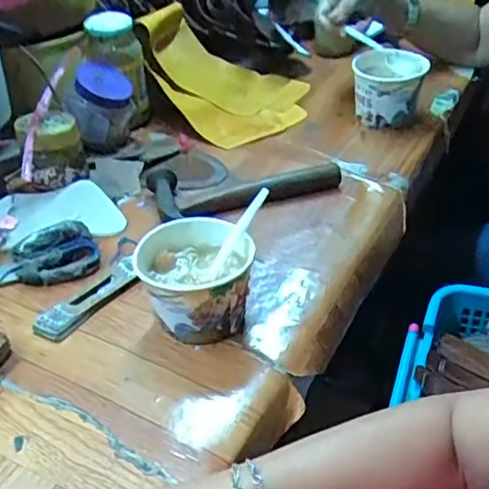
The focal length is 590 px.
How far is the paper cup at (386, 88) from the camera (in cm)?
78.6
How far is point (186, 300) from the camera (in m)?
0.482
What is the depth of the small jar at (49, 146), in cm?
68.7
